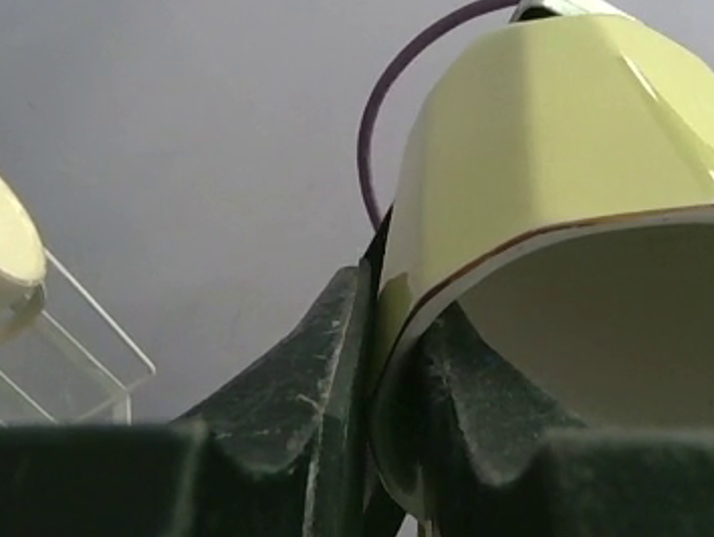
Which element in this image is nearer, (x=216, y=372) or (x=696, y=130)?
(x=696, y=130)

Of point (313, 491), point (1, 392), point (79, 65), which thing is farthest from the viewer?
point (79, 65)

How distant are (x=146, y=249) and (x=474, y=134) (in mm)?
565

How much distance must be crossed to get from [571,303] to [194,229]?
54.1 cm

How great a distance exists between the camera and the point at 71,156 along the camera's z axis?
2.187 feet

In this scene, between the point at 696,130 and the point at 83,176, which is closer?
the point at 696,130

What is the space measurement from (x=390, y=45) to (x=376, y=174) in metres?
0.109

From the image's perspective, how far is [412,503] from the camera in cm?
12.0

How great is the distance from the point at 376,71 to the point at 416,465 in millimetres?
568

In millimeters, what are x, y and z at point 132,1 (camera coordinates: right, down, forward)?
(-190, -226, 660)

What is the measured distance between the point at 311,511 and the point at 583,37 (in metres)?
0.117

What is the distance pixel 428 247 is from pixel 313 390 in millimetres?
36

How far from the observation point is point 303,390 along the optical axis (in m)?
0.093

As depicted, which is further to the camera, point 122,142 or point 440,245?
point 122,142

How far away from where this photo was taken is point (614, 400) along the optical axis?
15.8 centimetres

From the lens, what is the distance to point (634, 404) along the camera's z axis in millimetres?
157

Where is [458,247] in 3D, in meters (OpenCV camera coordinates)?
(0.015, -0.003, 0.113)

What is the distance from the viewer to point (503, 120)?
0.447 feet

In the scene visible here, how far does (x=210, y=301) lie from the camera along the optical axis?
671 mm

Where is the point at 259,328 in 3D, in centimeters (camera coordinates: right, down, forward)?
(-8.0, 4.8, 67.1)

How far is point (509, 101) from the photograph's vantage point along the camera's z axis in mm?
140

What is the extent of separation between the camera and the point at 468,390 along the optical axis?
9.2 cm

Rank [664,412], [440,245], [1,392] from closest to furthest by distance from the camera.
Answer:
[440,245] → [664,412] → [1,392]
